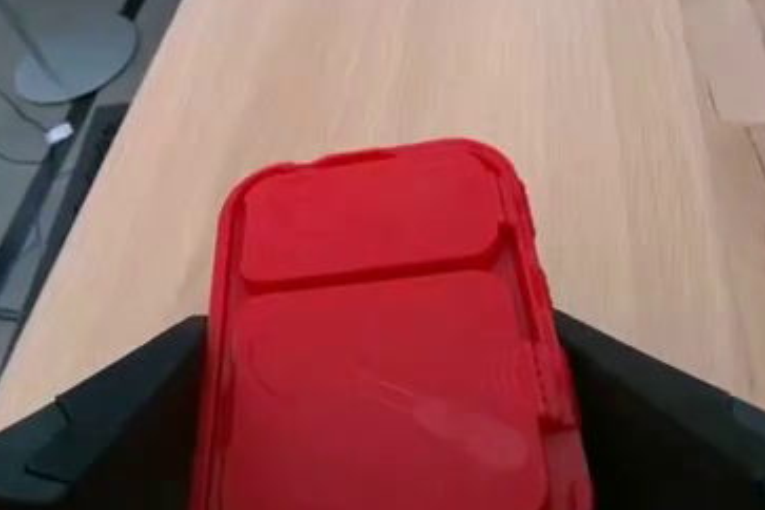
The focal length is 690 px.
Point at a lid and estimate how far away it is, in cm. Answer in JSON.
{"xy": [393, 473], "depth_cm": 7.8}
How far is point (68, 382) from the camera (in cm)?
19.5
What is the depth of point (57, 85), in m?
2.055
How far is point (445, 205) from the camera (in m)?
0.097
